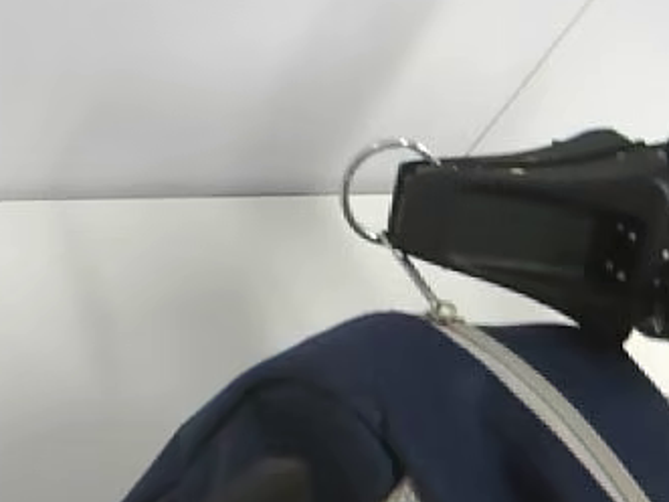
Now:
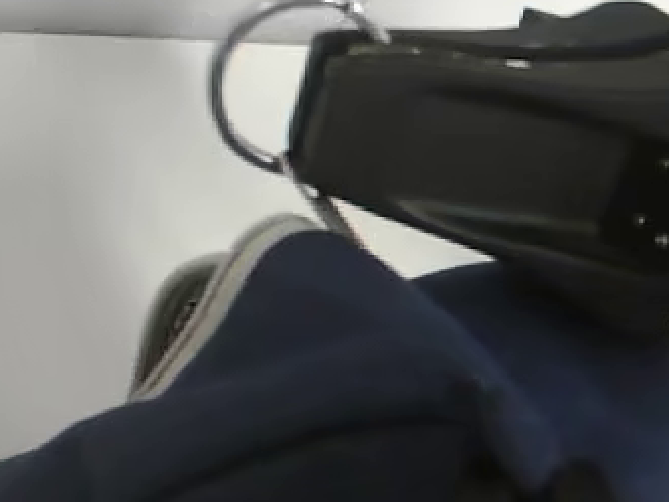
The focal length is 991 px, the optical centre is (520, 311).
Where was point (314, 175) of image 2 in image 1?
[401, 243]
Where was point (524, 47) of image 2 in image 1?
[524, 161]
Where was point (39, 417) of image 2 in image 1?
hidden
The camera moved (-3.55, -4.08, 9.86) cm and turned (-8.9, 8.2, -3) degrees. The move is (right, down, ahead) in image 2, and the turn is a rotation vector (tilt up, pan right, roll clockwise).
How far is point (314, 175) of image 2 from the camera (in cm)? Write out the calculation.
Match in image 1: (401, 243)
Lens distortion: small
Without the rotation = (401, 243) rotated by (8.9, -8.2, 3) degrees = (257, 71)
Disparity in y = 71 - 175 = -104 px
Pixels from centre = 71 - 311 = -240 px
Depth = (focal length * move down - pixels from centre * move ahead) / disparity = (991 * (-4.08) - (-240) * 9.86) / (-104) = (-4043.28 - (-2366.4)) / (-104) = -1676.88 / (-104) = 16.1 cm
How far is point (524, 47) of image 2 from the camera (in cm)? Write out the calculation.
Match in image 1: (524, 161)
Lens distortion: small
Without the rotation = (524, 161) rotated by (8.9, -8.2, 3) degrees = (391, -7)
Disparity in x = 391 - 524 = -133 px
Pixels from centre = 391 - 520 = -129 px
Depth = (focal length * move right - pixels from centre * move ahead) / disparity = (991 * (-3.55) - (-129) * 9.86) / (-133) = (-3518.05 - (-1271.94)) / (-133) = -2246.11 / (-133) = 16.9 cm
